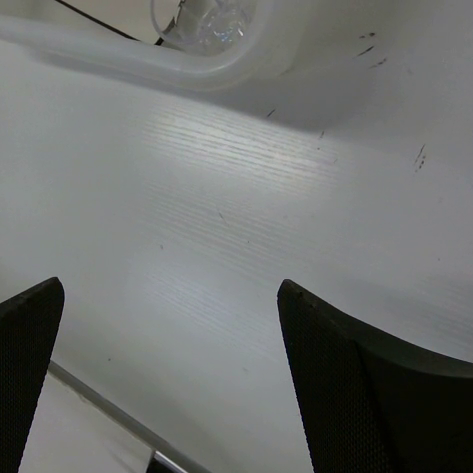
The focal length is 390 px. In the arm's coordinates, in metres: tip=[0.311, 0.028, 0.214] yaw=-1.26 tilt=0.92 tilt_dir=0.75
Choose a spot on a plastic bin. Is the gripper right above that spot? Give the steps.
Plastic bin: at (266, 52)
Where the gripper would land: (298, 245)
Gap right in the picture ~ 0.011 m (as if seen from straight overhead; perspective puts the point's pixel left of the landing spot)
Gap up in the picture ~ 0.112 m
Picture right, in the arm's axes = (cos(yaw), sin(yaw)) = (cos(-1.26), sin(-1.26)) = (0.306, -0.952)
Picture up, in the arm's axes = (-sin(yaw), cos(yaw)) = (0.952, 0.306)
Move = gap right * picture right + gap up * picture up = 0.011 * (0.306, -0.952) + 0.112 * (0.952, 0.306) = (0.110, 0.024) m
Goal = tip + move = (0.311, 0.028) + (0.110, 0.024) = (0.421, 0.052) m
Distance to move = sqrt(0.110**2 + 0.024**2) = 0.113 m
Lined up (within 0.02 m)? 0.113 >= 0.02, so no
